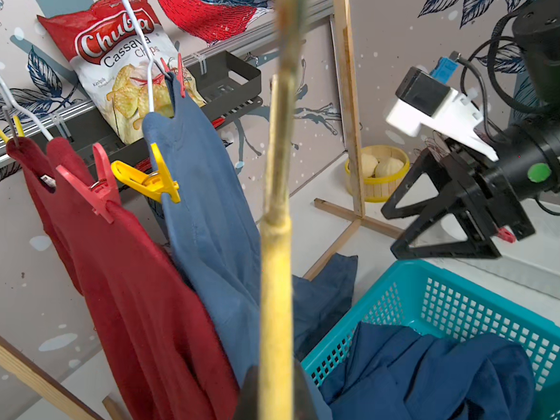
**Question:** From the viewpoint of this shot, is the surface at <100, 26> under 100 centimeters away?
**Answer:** yes

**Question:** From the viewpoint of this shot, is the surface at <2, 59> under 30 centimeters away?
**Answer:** no

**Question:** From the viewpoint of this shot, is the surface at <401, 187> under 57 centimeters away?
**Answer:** yes

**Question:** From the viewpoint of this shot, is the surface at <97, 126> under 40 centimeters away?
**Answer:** no

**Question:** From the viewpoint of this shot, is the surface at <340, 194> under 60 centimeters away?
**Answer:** no

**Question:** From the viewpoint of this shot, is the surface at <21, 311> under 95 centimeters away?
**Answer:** yes

